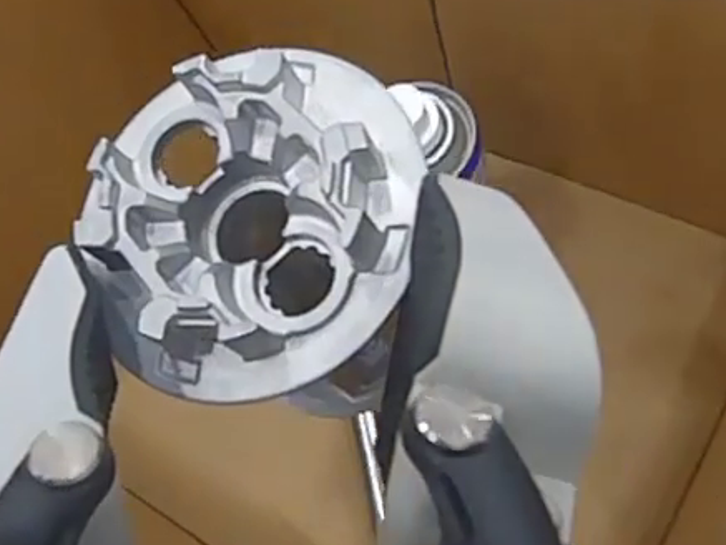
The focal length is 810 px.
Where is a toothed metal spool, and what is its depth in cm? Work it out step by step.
Pixel: (250, 281)
Edge pixels: (217, 402), (274, 48)
Span in pixels = √((274 − 217)² + (402 − 48)²) = 359 px
True span ≈ 5.5 cm
Distance from the camera = focal length × true span ÷ span in pixels = 810 × 5.5 ÷ 359 = 12.4 cm
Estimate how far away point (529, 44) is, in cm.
28.1
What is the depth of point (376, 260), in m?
0.117
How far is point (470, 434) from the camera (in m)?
0.085
